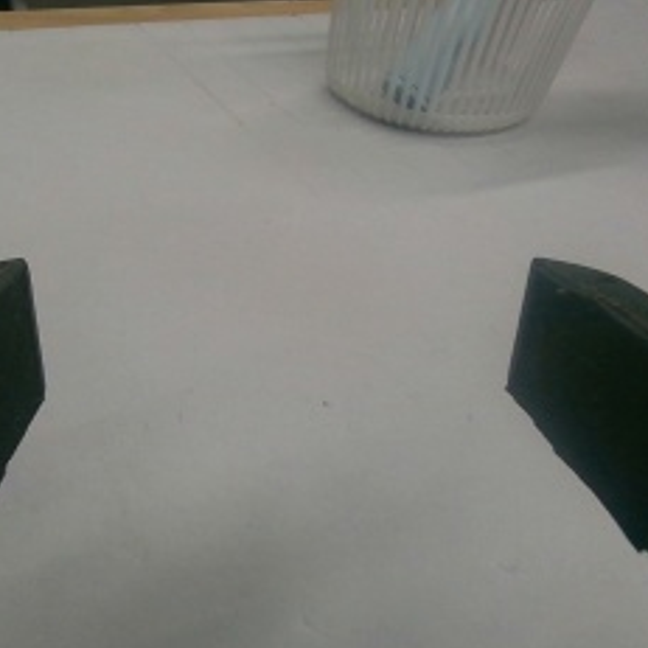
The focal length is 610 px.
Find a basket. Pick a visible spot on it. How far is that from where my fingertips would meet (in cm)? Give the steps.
Where the fingertips would meet: at (276, 307), depth ≈ 10.8 cm
Basket: at (453, 60), depth ≈ 28.8 cm
Ahead = object depth - fingertip depth = 28.8 - 10.8 = 18.0 cm
Right of the fingertips ≈ 9.2 cm
Down from the fingertips ≈ -12.6 cm
Total distance = √(ahead² + right² + down²) = √(18.0² + 9.2² + (-12.6)²) = 23.8 cm
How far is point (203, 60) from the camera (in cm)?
35.9
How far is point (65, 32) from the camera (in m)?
0.370
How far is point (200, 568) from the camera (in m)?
0.138
